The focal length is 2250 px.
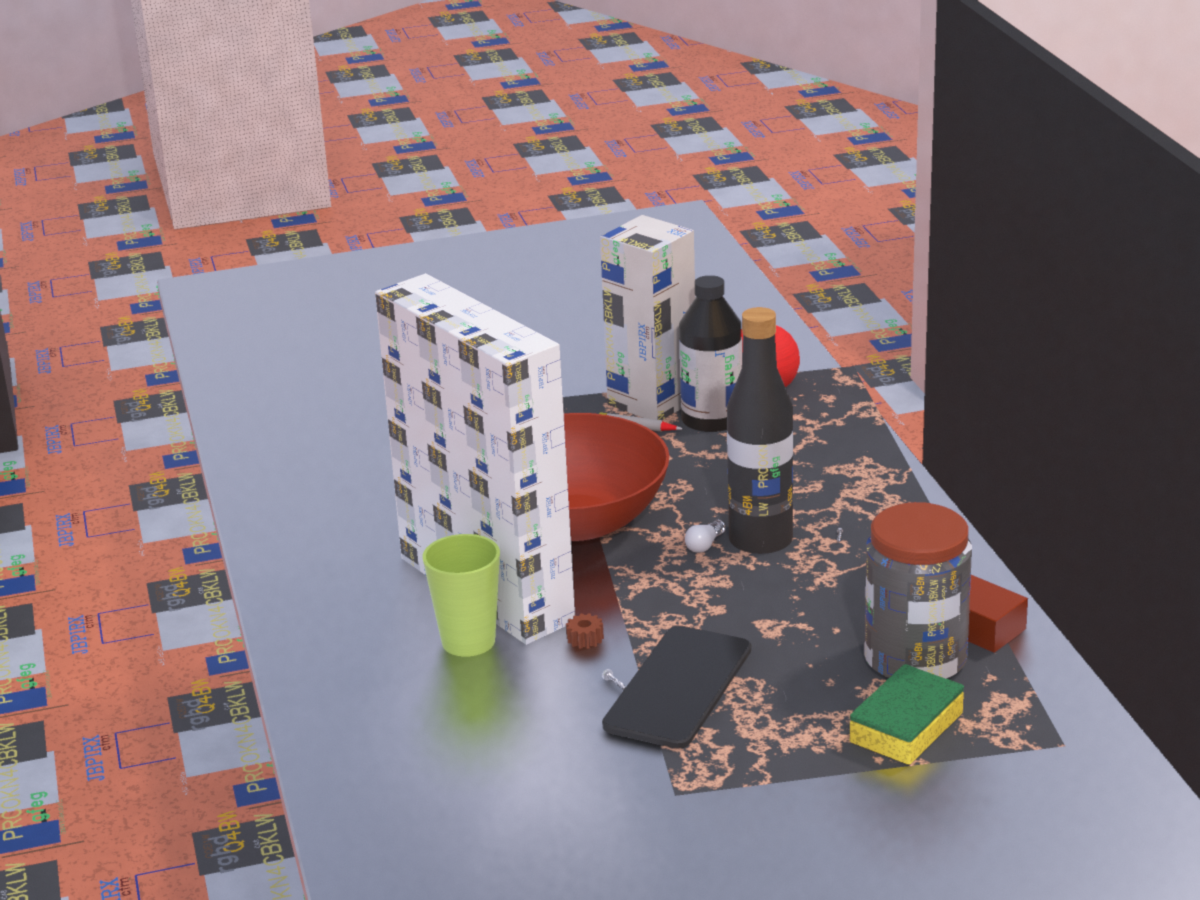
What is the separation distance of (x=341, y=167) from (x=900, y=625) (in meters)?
3.42

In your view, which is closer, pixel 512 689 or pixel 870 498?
pixel 512 689

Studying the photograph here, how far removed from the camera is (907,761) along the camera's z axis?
70.67 inches

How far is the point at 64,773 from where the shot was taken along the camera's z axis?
10.294 ft

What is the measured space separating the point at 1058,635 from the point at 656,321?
1.790 ft

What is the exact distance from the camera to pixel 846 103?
530.7 centimetres

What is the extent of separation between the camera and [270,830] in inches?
118.41

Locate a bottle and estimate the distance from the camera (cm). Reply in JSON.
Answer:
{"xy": [760, 443], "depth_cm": 203.0}

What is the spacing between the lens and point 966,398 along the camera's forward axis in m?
2.92

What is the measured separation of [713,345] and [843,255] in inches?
92.58

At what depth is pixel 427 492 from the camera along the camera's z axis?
6.629ft

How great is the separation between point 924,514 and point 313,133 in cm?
312.8

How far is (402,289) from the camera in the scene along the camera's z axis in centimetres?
197.2

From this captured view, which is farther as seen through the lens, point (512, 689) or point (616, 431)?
point (616, 431)

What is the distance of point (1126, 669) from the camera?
258.2 cm

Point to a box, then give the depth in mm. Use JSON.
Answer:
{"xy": [479, 443], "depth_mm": 1916}

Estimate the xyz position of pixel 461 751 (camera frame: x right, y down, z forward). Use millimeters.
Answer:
(-113, 246, 1839)

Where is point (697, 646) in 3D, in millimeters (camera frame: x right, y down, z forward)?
(84, 169, 1943)
